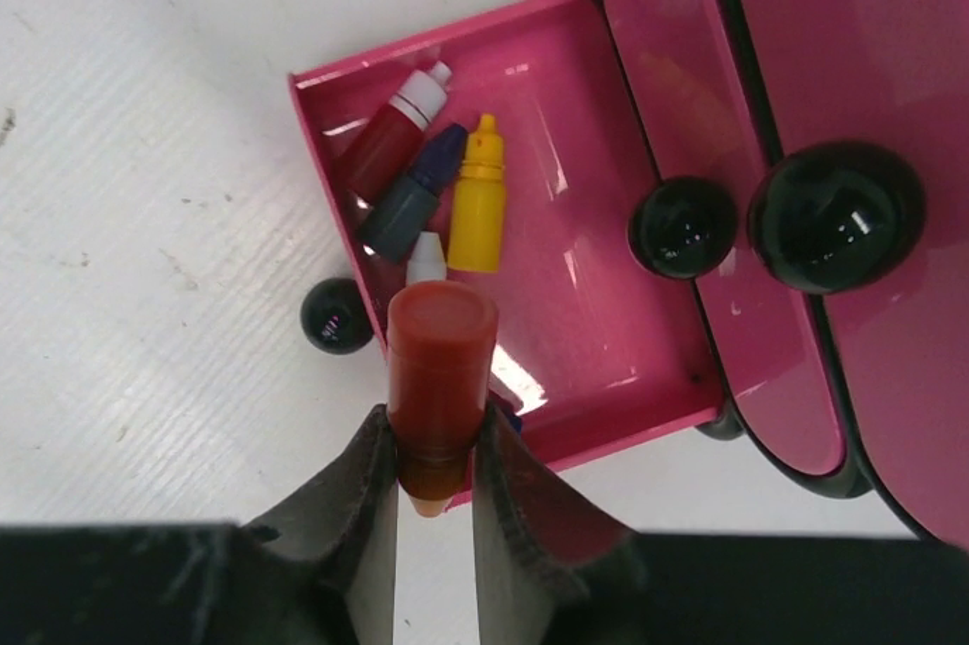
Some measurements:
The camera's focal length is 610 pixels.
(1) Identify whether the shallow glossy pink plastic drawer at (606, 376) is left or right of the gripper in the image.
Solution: Right, as far as I can tell.
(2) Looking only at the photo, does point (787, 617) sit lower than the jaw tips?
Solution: Yes.
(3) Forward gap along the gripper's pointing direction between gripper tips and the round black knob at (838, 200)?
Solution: 10 mm more.
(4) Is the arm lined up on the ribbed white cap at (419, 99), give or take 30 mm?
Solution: yes
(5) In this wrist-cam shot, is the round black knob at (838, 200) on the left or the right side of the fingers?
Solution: I'm going with right.
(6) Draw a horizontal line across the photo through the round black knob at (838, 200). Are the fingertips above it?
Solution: No.
